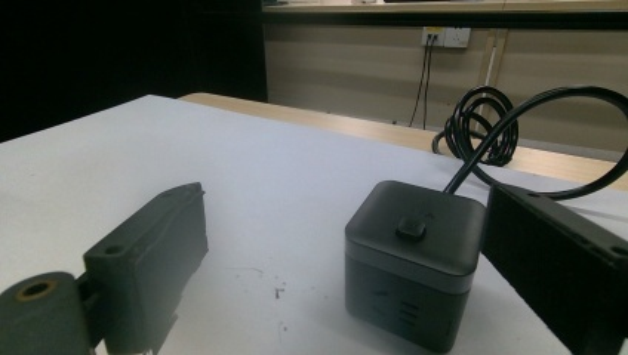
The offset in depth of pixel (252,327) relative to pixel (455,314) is 3.3 cm.
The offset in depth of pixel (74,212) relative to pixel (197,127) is -14.9 cm.
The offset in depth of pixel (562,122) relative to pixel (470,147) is 87.3 cm.
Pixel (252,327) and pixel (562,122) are 140.7 cm apart.
